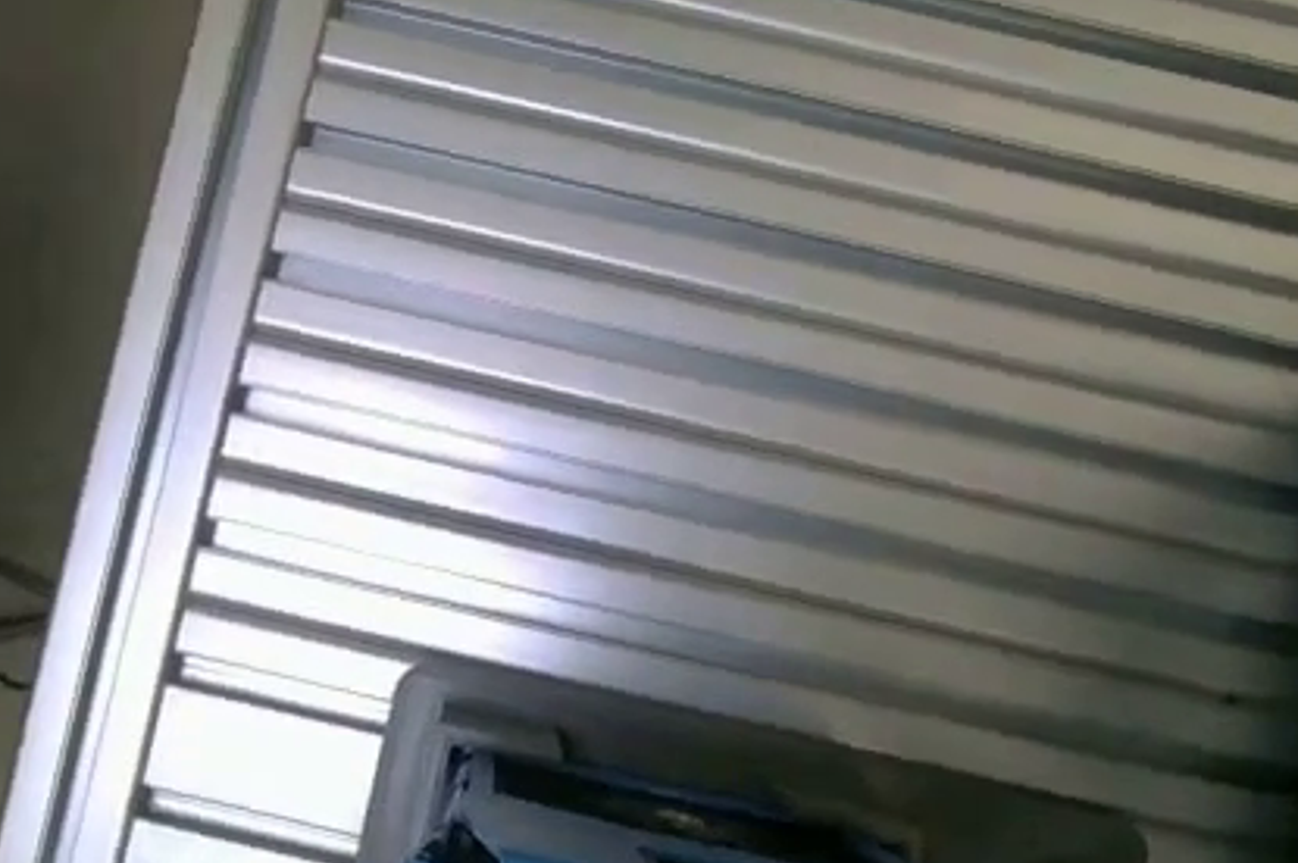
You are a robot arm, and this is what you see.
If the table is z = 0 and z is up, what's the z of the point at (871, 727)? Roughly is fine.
0 centimetres
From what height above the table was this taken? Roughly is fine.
35 centimetres
